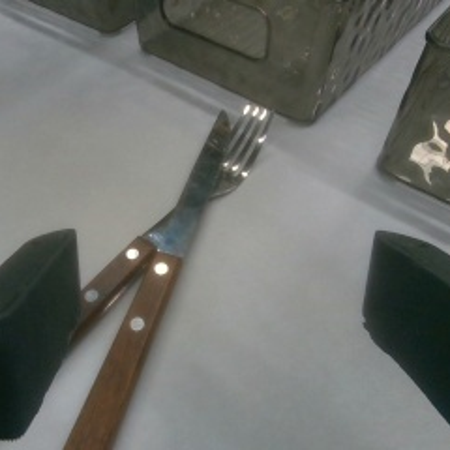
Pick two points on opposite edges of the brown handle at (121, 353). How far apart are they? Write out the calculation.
Physical size ≈ 1.4 cm
Edges: (110, 348), (142, 363)
Apparent size = √((142 − 110)² + (363 − 348)²) = 35 px
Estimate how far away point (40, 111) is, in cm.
27.2
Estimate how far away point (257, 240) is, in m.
0.202
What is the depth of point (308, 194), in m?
0.218
